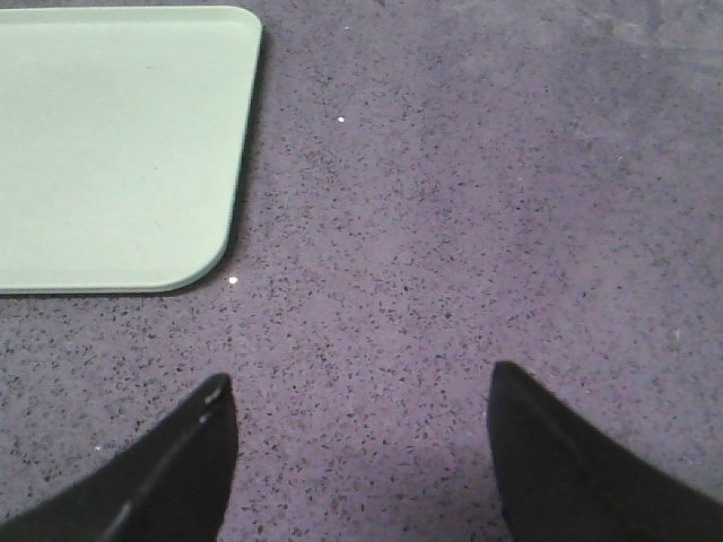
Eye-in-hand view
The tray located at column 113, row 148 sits 36 cm from the camera.
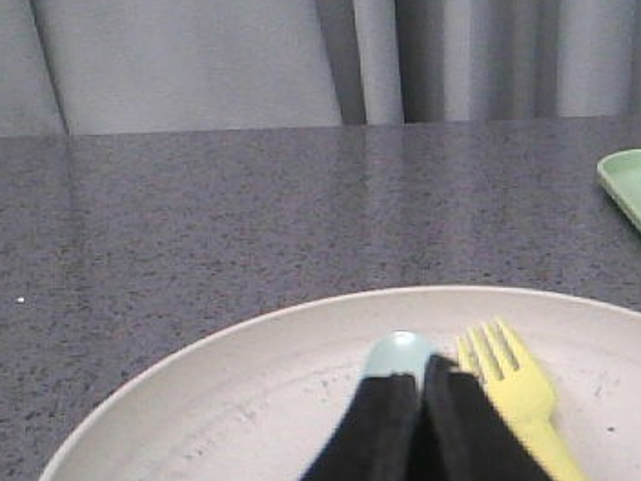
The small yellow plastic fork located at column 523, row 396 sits 27 cm from the camera.
